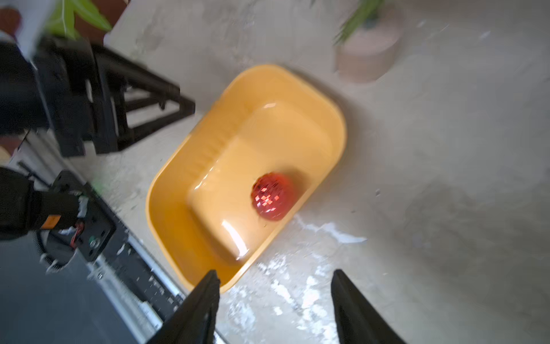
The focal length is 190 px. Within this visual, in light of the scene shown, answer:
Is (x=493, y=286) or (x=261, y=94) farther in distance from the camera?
(x=261, y=94)

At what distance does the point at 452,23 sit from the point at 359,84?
0.14 metres

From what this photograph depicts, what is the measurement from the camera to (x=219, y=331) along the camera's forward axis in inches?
9.98

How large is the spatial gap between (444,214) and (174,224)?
330 mm

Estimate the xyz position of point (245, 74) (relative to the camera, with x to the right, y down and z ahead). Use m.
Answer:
(-0.036, -0.117, 0.250)

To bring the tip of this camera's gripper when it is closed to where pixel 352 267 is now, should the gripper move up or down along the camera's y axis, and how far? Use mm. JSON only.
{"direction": "down", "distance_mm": 54}

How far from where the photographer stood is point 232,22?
36.7 centimetres

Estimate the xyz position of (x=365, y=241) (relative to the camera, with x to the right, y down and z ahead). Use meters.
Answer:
(0.109, 0.077, 0.228)

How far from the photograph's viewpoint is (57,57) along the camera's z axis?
0.400ft

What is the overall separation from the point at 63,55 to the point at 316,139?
0.817 feet

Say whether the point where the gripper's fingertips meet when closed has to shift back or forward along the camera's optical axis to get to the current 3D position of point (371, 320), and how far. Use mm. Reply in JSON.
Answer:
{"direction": "back", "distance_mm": 31}

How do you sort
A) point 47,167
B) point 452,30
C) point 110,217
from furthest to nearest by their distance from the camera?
point 47,167 > point 110,217 > point 452,30

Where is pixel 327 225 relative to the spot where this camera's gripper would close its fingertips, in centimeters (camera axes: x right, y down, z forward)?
(6.7, 1.3, 14.8)

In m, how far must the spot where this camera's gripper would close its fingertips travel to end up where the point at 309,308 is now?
0.17

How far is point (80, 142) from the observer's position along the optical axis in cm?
14.2

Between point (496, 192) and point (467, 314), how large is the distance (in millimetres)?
121

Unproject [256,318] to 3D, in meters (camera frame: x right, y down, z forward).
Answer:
(-0.021, 0.174, 0.244)

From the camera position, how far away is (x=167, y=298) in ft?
0.94

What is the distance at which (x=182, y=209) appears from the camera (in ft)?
0.96

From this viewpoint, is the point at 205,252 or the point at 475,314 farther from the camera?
the point at 205,252

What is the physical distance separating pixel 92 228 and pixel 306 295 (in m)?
0.38

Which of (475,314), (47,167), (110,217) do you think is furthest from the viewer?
(47,167)

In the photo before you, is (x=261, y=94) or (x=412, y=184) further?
(x=261, y=94)

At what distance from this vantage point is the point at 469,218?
20.5 cm

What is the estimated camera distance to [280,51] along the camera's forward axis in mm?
321

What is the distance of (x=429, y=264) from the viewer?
20.6cm
